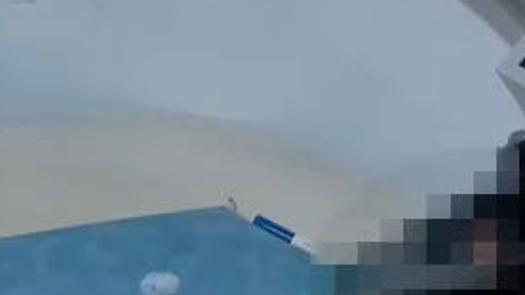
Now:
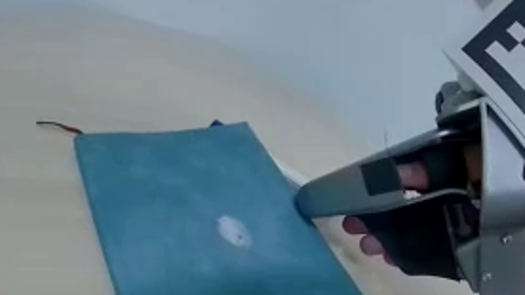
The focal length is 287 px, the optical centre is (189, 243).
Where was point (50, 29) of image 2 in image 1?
[98, 127]
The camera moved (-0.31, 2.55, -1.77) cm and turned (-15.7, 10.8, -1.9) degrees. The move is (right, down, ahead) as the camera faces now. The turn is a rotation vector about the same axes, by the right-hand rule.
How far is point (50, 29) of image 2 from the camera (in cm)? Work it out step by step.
Match in image 1: (98, 127)
Lens distortion: too large to triangulate
Depth ≈ 38.6 cm
